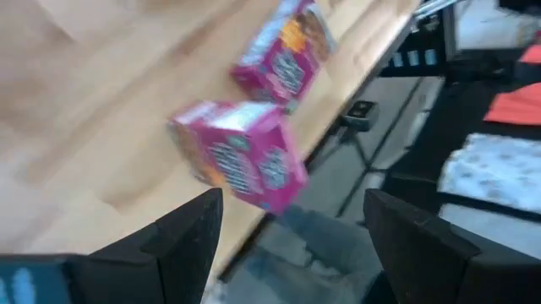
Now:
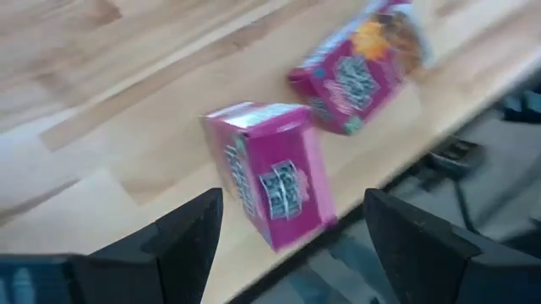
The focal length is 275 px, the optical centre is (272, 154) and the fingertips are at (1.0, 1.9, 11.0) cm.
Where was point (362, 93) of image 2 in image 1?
[294, 79]
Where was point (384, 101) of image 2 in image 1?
[309, 83]
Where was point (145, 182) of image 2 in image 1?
[127, 193]
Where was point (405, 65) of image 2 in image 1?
[319, 52]
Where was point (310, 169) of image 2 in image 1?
[288, 150]
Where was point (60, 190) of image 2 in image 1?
[49, 221]
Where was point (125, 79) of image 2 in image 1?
[92, 102]
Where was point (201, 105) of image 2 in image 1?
[165, 110]
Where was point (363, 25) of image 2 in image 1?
[287, 25]
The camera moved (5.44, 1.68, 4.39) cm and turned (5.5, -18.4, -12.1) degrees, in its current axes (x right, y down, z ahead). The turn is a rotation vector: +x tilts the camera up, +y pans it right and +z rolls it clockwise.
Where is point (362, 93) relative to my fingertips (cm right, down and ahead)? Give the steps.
In image 1: (294, 79)
Lens distortion: small
Without the rotation = (294, 79) rotated by (-5.5, 18.4, 12.1) degrees = (401, 118)
Parallax in x = 401 - 362 = 39 px
Pixels from centre = 401 - 272 = 129 px
Depth = (focal length * move right - pixels from centre * move ahead) / parallax = (275 * 5.44 - 129 * 4.39) / 39 = (1496 - 566.31) / 39 = 929.69 / 39 = 23.8 cm
Right of the camera = (x - centre x) * depth / focal length = (362 - 272) * 23.8 / 275 = 7.8 cm
Down from the camera = (y - centre y) * depth / focal length = (93 - 154) * 23.8 / 275 = -5.3 cm
Offset = (right, down, depth) - fingertips = (7.8, -5.3, 23.8) - (1.0, 1.9, 11.0) = (6.8, -7.2, 12.8) cm
Would closing now pinch that exact spot? no
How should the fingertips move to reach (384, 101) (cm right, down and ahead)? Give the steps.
In image 1: (309, 83)
Lens distortion: small
Without the rotation = (309, 83) rotated by (-5.5, 18.4, 12.1) degrees = (417, 124)
Parallax in x = 417 - 384 = 33 px
Pixels from centre = 417 - 272 = 145 px
Depth = (focal length * move right - pixels from centre * move ahead) / parallax = (275 * 5.44 - 145 * 4.39) / 33 = (1496 - 636.55) / 33 = 859.45 / 33 = 26.0 cm
Right of the camera = (x - centre x) * depth / focal length = (384 - 272) * 26.0 / 275 = 10.6 cm
Down from the camera = (y - centre y) * depth / focal length = (101 - 154) * 26.0 / 275 = -5.0 cm
Offset = (right, down, depth) - fingertips = (10.6, -5.0, 26.0) - (1.0, 1.9, 11.0) = (9.6, -6.9, 15.0) cm
Would closing now pinch that exact spot? no
